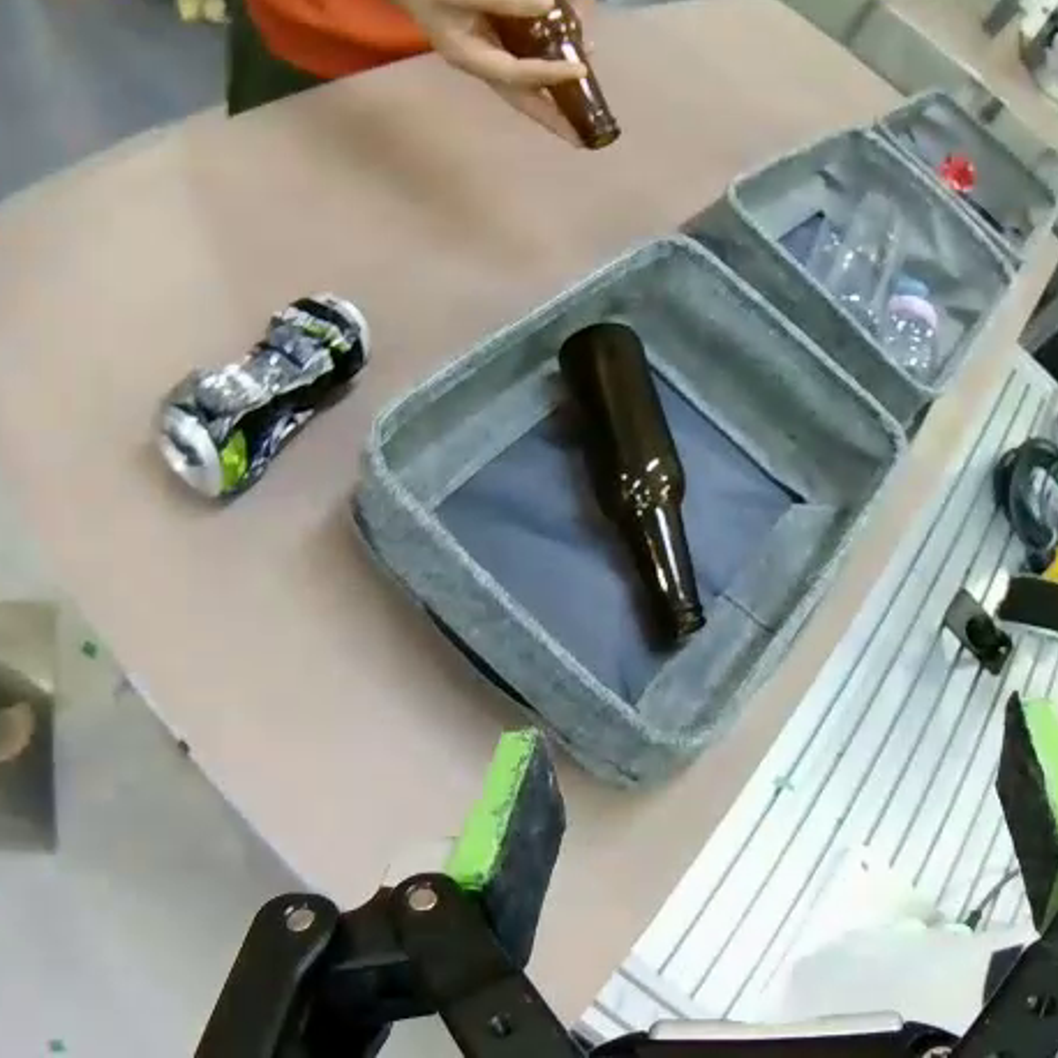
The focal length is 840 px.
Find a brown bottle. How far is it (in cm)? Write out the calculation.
Location: (638, 474)
Opposite edges: (592, 325), (685, 635)
Size in the image = sqrt((685 - 592)^2 + (635 - 325)^2) = 324 px
Actual size ≈ 19.6 cm
Distance = focal length * actual size / size in the image = 840 * 19.6 / 324 = 50.8 cm
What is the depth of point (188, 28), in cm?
191.9
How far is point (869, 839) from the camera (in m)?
0.630
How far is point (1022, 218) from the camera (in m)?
0.971
